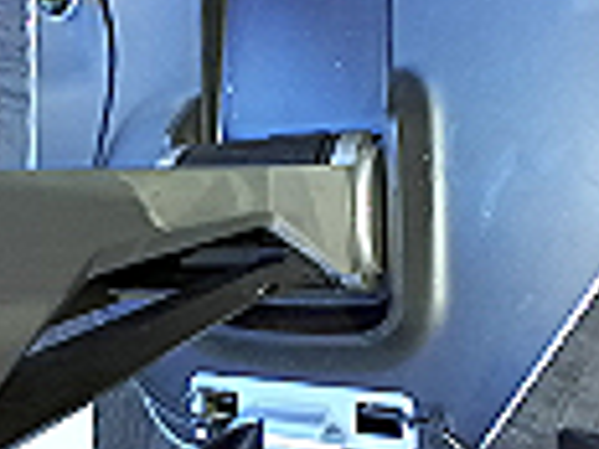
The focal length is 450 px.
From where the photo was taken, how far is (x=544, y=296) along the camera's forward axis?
0.348 meters

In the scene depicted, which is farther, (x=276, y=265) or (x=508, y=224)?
(x=508, y=224)

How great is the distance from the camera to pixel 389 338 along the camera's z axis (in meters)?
0.391

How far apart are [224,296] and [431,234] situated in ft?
0.723

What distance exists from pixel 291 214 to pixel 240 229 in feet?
0.162

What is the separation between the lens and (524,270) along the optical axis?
13.94 inches

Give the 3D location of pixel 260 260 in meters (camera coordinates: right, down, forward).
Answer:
(-0.022, 0.021, 0.269)

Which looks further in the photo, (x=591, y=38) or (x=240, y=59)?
(x=240, y=59)

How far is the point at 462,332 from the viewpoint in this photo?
1.224 ft

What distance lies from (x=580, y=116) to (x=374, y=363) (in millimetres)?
267

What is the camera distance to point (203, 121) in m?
0.468

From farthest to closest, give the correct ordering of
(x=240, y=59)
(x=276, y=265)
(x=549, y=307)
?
(x=240, y=59) > (x=549, y=307) > (x=276, y=265)

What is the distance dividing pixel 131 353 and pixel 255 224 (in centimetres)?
9.0

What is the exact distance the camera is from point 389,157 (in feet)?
1.272

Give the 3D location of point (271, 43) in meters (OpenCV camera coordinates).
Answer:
(-0.028, -0.185, 0.466)

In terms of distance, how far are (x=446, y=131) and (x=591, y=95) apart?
4.40 inches

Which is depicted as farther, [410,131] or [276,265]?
[410,131]

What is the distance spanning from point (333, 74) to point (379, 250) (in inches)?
7.39

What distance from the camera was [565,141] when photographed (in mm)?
342

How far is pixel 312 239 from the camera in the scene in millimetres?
284

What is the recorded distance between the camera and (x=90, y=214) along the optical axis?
14.3 cm

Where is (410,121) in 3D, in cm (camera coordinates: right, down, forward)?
(9.6, -8.9, 38.5)

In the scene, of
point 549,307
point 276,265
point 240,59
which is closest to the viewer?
point 276,265
